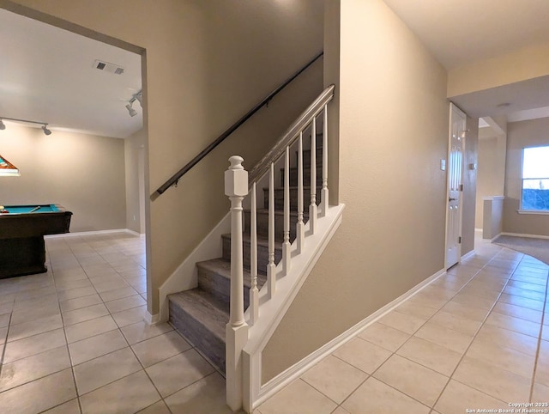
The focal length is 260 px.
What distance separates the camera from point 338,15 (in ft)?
5.41

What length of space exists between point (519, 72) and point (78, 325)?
4.55 m

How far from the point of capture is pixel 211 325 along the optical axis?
1.61 metres

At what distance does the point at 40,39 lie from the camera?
255 centimetres

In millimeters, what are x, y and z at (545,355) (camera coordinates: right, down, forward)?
(1694, 926, 1610)

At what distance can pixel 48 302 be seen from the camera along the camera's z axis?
2.42 metres

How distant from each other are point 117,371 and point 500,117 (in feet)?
25.3

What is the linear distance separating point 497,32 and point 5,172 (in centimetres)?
562

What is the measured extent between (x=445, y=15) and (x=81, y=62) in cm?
373

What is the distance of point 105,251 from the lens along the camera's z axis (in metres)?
4.58

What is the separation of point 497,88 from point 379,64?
5.57ft

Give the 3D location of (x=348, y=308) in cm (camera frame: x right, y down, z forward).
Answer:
(52, 72, 181)

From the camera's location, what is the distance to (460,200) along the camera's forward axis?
3.58 metres

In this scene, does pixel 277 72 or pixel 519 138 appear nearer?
pixel 277 72

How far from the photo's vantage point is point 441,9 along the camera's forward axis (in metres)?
2.01

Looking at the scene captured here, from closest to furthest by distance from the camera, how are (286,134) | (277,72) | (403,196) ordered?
(286,134) → (403,196) → (277,72)

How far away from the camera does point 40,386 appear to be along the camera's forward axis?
4.46ft

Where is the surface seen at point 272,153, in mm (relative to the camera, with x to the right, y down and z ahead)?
(-11, -279, 1340)

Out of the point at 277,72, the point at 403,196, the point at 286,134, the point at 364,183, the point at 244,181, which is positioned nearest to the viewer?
the point at 244,181

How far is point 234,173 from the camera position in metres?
1.15

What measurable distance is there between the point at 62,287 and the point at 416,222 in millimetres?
3822

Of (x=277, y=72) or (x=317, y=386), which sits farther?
(x=277, y=72)
